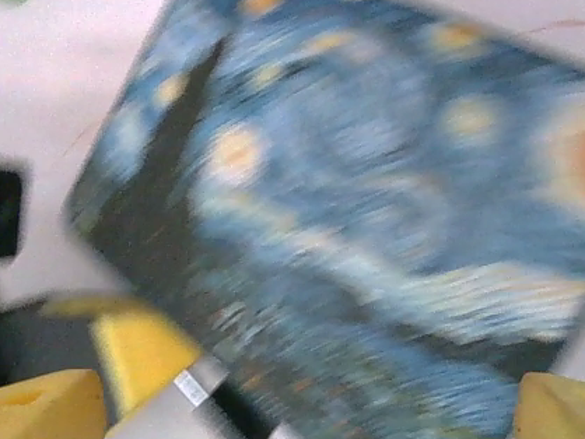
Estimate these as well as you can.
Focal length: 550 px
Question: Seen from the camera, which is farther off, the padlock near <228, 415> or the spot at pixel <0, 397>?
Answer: padlock near <228, 415>

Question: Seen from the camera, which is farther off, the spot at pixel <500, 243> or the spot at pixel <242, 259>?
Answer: spot at pixel <242, 259>

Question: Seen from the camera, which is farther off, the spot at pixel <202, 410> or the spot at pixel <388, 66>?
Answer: spot at pixel <202, 410>

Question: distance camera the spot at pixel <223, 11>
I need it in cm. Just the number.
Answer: 19.4

